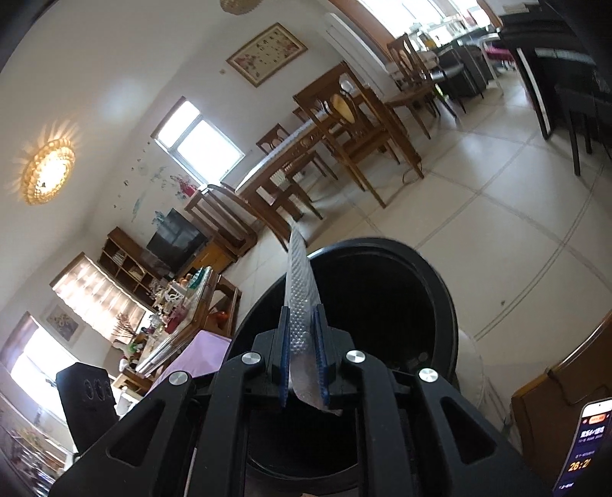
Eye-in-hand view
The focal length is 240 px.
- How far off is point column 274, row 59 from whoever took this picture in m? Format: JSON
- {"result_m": 2.48}
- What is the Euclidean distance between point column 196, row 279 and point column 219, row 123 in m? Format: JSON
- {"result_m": 2.31}
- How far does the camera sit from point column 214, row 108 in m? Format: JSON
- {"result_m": 2.81}
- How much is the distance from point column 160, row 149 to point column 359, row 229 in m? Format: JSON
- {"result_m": 3.33}
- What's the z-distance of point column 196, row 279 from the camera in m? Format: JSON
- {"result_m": 2.22}
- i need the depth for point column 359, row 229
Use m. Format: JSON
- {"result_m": 1.73}
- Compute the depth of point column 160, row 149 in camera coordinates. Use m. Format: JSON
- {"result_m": 3.00}
